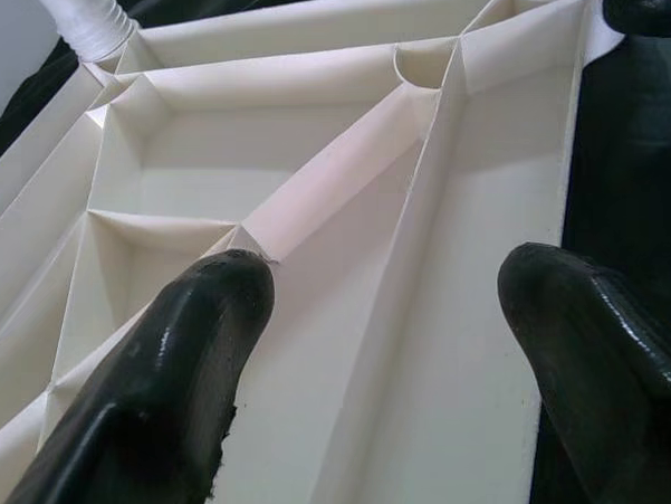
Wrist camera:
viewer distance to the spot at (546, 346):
0.082 meters
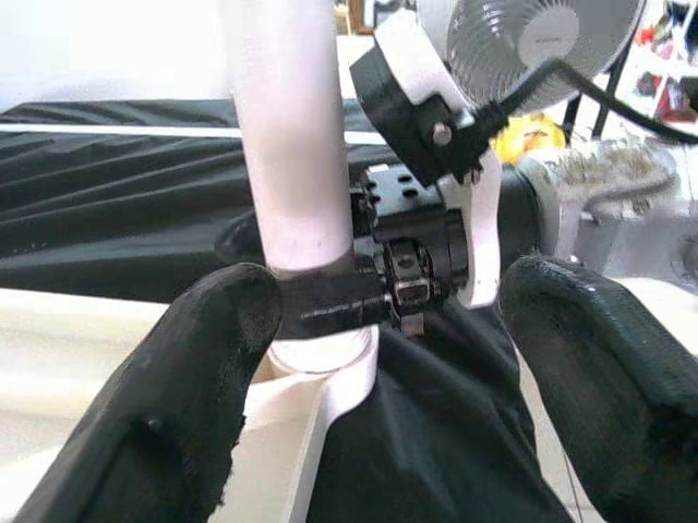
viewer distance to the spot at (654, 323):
0.065 meters
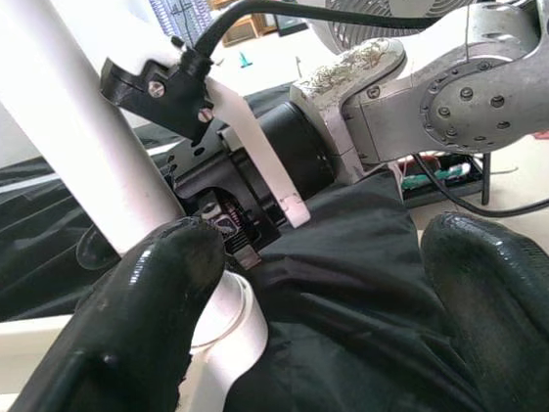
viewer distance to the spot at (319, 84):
0.183 meters
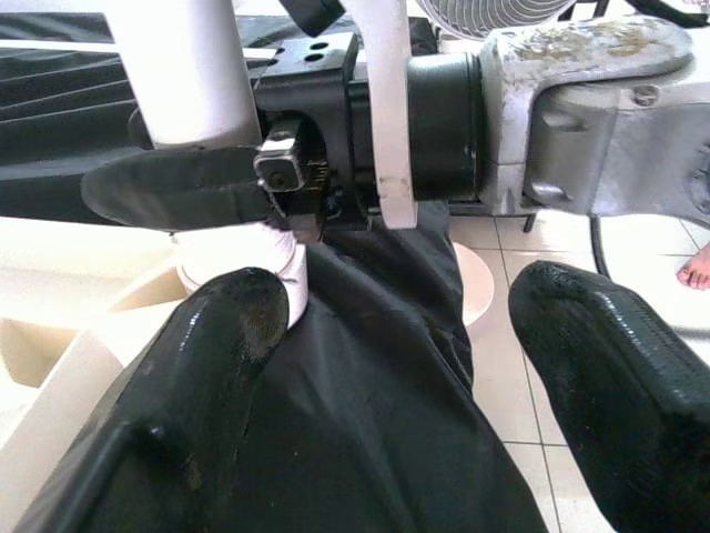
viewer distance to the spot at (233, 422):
0.070 meters
